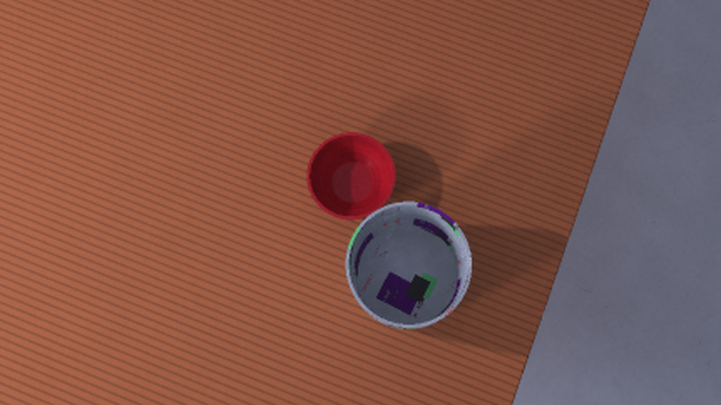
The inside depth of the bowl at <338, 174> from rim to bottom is 1.6 inches.
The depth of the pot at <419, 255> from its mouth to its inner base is 4.4 inches.
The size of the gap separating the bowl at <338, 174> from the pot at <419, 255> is 0.5 inches.
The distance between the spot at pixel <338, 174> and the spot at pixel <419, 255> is 5.6 inches.
